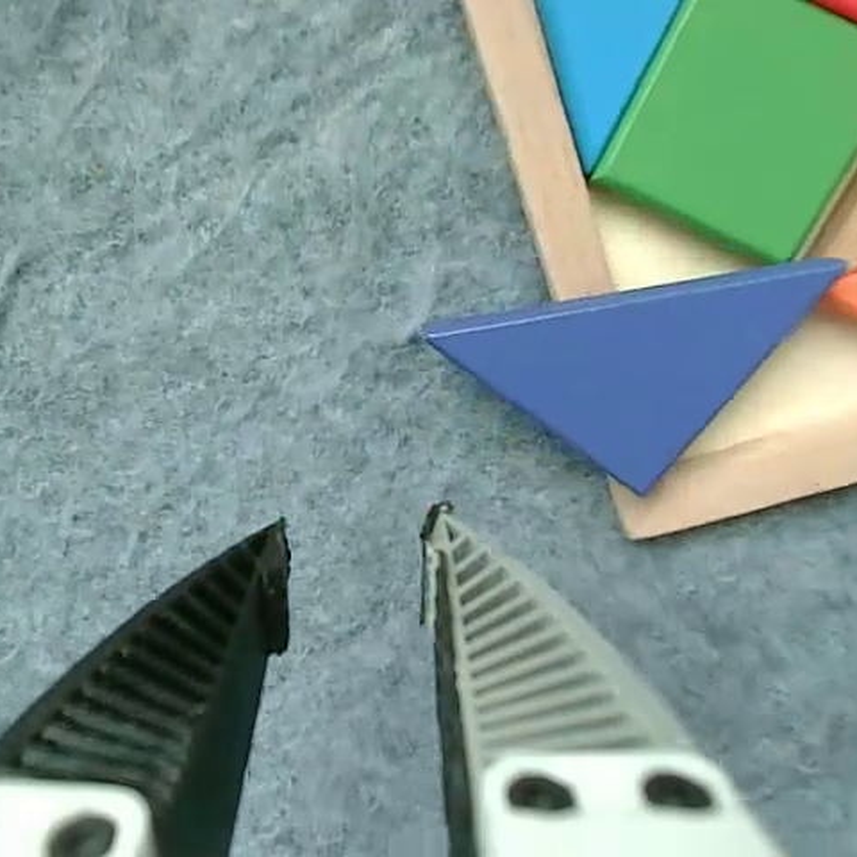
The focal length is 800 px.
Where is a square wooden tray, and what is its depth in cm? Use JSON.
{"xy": [816, 424], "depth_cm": 14.2}
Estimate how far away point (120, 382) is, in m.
0.16
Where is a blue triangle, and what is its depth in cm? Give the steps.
Pixel: (625, 374)
Edge pixels: (634, 291), (664, 470)
Span in pixels = √((664 − 634)² + (470 − 291)²) = 181 px
Real span ≈ 3.1 cm
Depth = focal length × real span / span in pixels = 800 × 3.1 / 181 = 13.7 cm
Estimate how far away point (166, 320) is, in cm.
15.7
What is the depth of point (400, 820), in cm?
17.8
